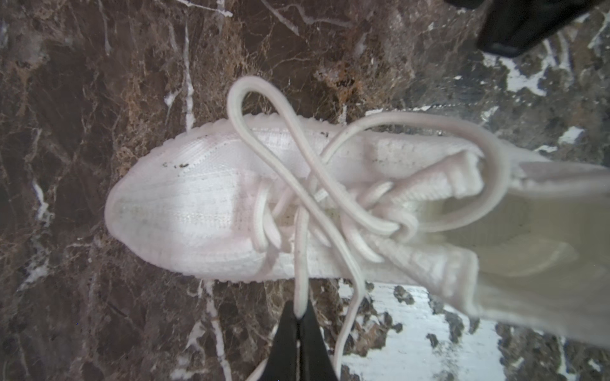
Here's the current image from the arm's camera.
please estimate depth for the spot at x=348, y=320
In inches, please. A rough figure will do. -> roughly 5 in
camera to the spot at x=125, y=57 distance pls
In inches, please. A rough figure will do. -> roughly 6 in
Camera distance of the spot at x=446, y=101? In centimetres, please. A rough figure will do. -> roughly 14 cm
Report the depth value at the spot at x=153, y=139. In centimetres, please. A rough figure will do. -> roughly 15 cm
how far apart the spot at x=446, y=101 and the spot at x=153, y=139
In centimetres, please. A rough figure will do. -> roughly 20 cm
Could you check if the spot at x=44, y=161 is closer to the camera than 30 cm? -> yes
